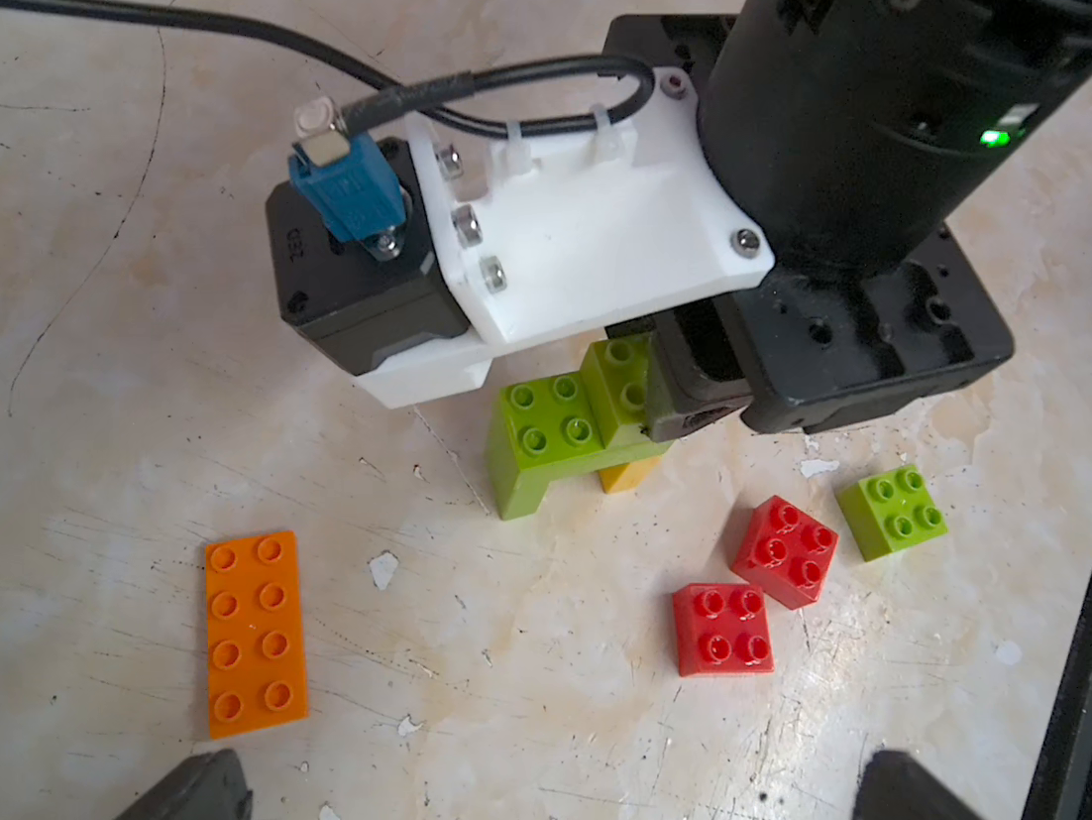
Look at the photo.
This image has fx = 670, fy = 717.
[request] Compare the giraffe with the lime brick near (894, 514): which one is closer to the camera?
[reply] the giraffe
[request] Looking at the picture, what's the actual width of the orange plate?
[reply] 33 mm
[request] If I'm looking through this camera, how far away is the orange plate?
[reply] 239 mm
[request] What's the distance to the red brick near (785, 551) from the camera position?
[reply] 271 mm
